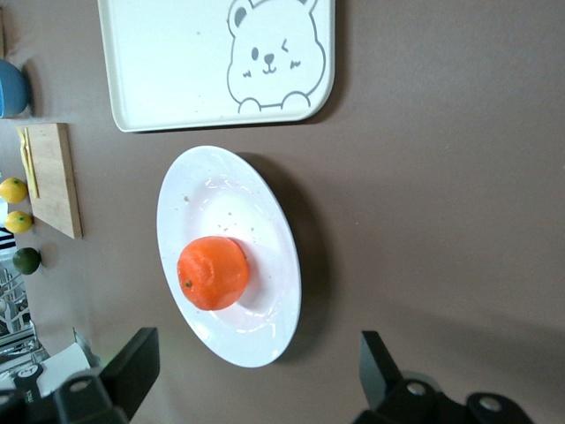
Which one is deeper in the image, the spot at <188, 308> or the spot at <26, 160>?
The spot at <26, 160>.
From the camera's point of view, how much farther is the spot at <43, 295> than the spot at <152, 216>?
23.5 in.
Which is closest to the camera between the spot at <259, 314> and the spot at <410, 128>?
The spot at <410, 128>.
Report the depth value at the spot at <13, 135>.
37.5 in.
